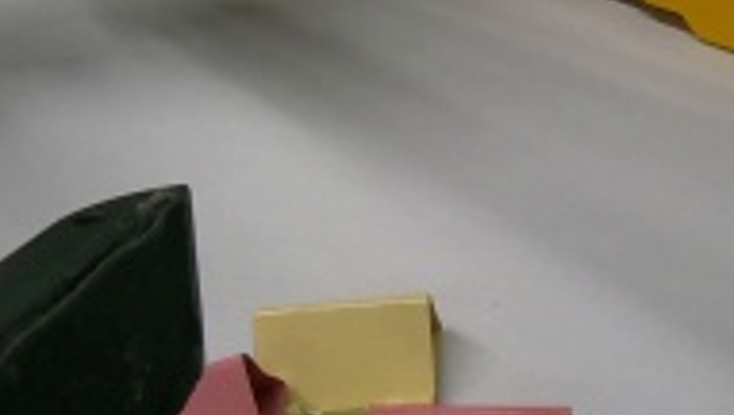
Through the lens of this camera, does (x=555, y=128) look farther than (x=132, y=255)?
Yes

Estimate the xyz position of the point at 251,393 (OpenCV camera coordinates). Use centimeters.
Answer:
(-2.3, 4.0, 19.0)

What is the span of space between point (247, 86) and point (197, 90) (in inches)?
0.76

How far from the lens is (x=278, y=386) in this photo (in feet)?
0.642

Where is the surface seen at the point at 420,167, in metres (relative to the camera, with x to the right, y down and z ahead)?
(0.018, -0.013, 0.264)

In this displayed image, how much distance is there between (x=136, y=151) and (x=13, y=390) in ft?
0.790

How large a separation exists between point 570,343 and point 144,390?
0.438ft

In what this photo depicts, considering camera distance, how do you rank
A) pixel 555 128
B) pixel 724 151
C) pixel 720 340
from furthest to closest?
pixel 555 128 → pixel 724 151 → pixel 720 340

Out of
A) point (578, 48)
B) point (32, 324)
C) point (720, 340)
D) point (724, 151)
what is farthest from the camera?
point (578, 48)

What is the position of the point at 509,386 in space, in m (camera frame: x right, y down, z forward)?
(0.033, 0.041, 0.195)

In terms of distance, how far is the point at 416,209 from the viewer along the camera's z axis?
9.78 inches

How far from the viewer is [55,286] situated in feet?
0.250

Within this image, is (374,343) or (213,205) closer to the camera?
(374,343)

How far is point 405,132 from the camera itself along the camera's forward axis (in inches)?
10.97

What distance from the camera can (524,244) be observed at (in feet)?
0.747

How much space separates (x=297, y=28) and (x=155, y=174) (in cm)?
9.6

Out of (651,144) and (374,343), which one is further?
(651,144)

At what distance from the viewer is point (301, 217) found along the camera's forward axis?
10.11 inches

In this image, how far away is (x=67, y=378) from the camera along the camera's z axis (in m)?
0.076

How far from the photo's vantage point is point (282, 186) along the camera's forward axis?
0.271 meters

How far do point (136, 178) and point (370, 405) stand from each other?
5.27 inches

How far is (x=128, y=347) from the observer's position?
0.083m

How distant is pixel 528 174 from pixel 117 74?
7.07 inches
